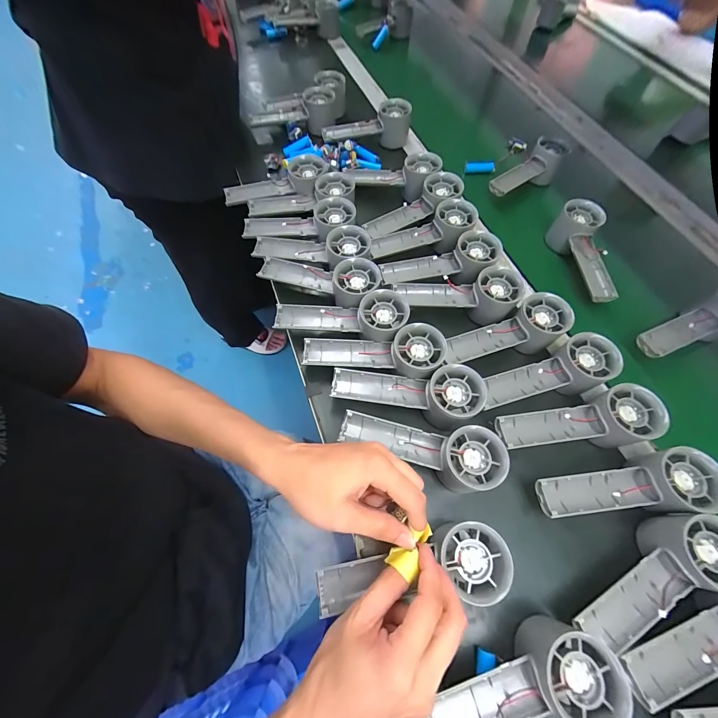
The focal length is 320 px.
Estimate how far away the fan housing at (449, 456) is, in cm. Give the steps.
Edges: (337, 439), (509, 460)
Physical span: about 16.8 cm
Apparent span = sqrt((509 - 337)^2 + (460 - 439)^2) = 173 px
Distance = focal length * physical span / apparent span = 320 * 16.8 / 173 = 31.1 cm
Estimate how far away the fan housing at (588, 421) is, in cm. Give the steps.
Edges: (499, 437), (664, 404)
Physical span: about 18.1 cm
Apparent span = sqrt((664 - 499)^2 + (437 - 404)^2) = 168 px
Distance = focal length * physical span / apparent span = 320 * 18.1 / 168 = 34.5 cm
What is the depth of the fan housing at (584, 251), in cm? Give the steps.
Edges: (577, 198), (593, 302)
Physical span: about 15.1 cm
Apparent span = sqrt((593 - 577)^2 + (302 - 198)^2) = 105 px
Distance = focal length * physical span / apparent span = 320 * 15.1 / 105 = 46.0 cm
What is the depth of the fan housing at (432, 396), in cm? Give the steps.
Edges: (330, 395), (487, 391)
Physical span: about 16.6 cm
Apparent span = sqrt((487 - 330)^2 + (395 - 391)^2) = 157 px
Distance = focal length * physical span / apparent span = 320 * 16.6 / 157 = 33.8 cm
